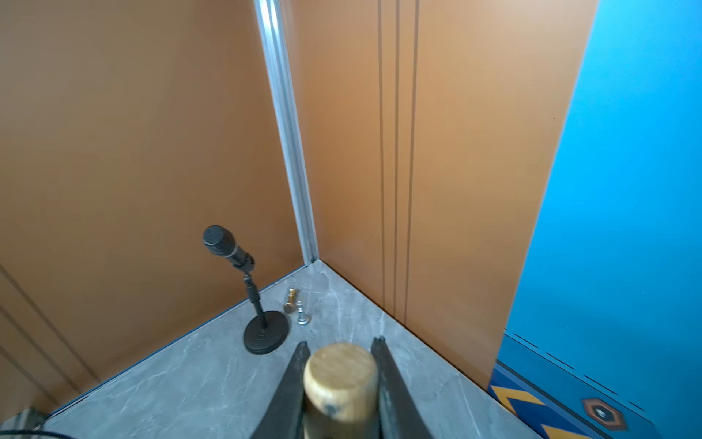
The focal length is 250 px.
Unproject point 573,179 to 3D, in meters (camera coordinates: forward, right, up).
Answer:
(0.287, 0.269, 0.038)

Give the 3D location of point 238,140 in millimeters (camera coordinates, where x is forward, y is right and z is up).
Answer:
(653, -278, 183)

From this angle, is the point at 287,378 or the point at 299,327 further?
the point at 299,327

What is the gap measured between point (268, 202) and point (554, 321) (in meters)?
0.69

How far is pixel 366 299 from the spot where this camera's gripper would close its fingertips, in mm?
640

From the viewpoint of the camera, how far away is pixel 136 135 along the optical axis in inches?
20.49

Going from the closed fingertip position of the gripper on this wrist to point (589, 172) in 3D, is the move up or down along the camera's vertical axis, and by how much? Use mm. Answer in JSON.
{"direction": "up", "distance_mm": 94}

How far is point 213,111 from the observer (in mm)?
596

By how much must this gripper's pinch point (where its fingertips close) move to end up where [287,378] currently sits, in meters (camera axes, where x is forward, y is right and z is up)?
(-0.026, -0.016, 0.008)

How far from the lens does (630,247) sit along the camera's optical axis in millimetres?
271

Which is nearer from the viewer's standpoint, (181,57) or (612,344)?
(612,344)

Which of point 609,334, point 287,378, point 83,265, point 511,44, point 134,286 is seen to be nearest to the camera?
point 287,378

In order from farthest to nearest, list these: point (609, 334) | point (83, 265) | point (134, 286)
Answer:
point (134, 286) > point (83, 265) > point (609, 334)

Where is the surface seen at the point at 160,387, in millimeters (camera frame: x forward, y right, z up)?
(548, -408, -361)

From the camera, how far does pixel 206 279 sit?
2.310 feet

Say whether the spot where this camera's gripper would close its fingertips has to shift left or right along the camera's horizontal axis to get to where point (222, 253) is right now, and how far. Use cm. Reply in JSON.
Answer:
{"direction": "left", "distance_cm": 21.8}

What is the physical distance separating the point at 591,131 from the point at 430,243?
27.6 cm

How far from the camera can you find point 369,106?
19.08 inches

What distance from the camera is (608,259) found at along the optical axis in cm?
28.9

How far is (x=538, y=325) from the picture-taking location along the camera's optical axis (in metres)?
0.38

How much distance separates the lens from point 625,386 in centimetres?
31.9

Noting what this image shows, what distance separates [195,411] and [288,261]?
1.461 ft

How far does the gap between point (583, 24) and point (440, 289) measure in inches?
16.35

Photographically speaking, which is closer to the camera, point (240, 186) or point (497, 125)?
point (497, 125)

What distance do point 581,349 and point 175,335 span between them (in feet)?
2.94

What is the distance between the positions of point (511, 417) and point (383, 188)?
0.46m

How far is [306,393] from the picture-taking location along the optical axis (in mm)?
66
